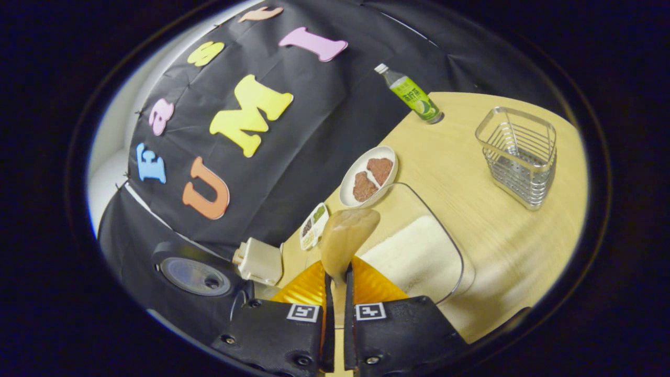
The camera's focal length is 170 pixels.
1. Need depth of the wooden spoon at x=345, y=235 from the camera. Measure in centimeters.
About 9.9 centimeters
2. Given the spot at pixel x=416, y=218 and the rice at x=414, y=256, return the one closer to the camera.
The rice at x=414, y=256
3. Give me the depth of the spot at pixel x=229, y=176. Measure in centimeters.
About 67.9 centimeters
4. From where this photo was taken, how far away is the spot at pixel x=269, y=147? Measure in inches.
About 26.8 inches
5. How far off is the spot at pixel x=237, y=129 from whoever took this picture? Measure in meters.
About 0.619 meters
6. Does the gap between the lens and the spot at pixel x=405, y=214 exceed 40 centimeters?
No
